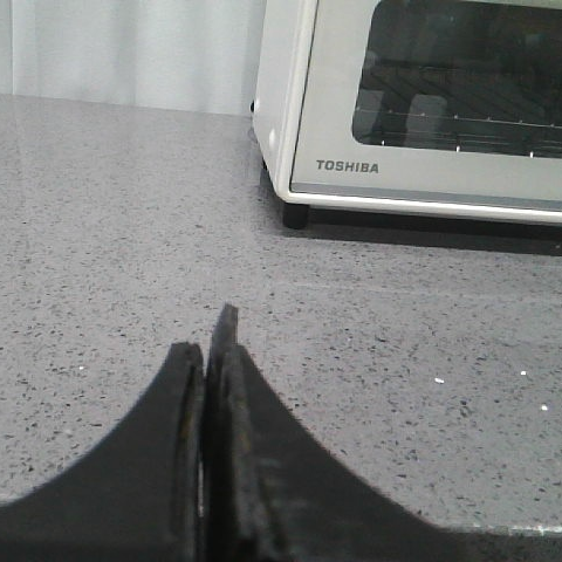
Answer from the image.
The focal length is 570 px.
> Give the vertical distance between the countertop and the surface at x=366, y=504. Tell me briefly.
Its height is 10.2 centimeters.
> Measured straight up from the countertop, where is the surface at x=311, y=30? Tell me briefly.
It's 13.2 centimeters up.
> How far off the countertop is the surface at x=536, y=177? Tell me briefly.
It's 5.3 centimeters up.
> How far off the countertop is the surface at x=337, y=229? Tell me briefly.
It's 0.0 centimeters up.
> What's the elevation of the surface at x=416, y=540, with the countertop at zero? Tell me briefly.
Its height is 10.5 centimeters.
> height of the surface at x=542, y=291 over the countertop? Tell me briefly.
Its height is 0.0 centimeters.
